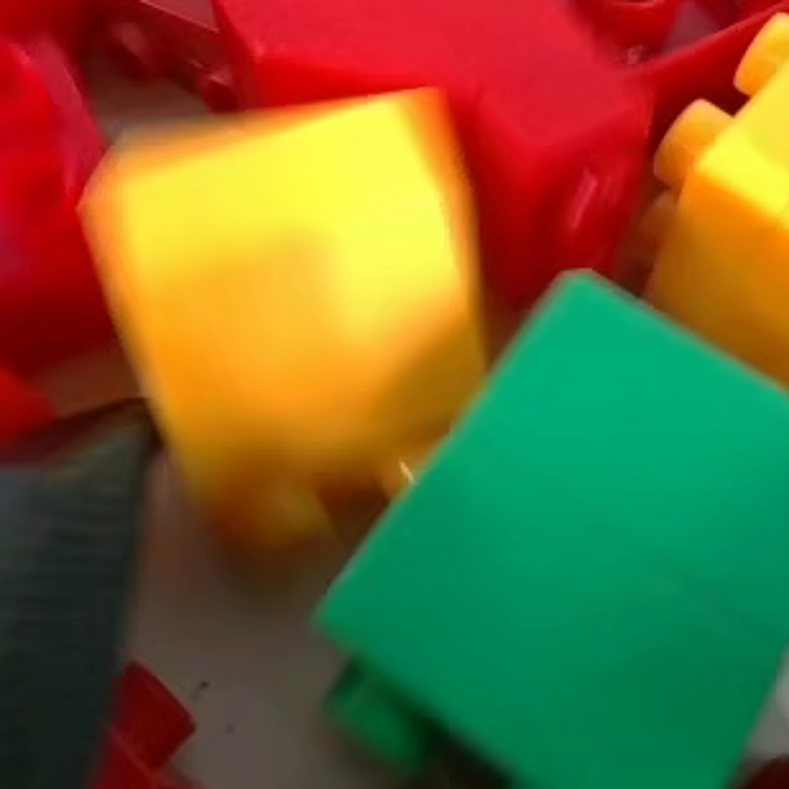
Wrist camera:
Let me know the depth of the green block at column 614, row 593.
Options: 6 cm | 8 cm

8 cm

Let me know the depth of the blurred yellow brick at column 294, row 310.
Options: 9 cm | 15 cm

9 cm

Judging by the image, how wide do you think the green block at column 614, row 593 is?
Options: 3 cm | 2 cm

3 cm

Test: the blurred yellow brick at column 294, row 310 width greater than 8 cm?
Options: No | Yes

No

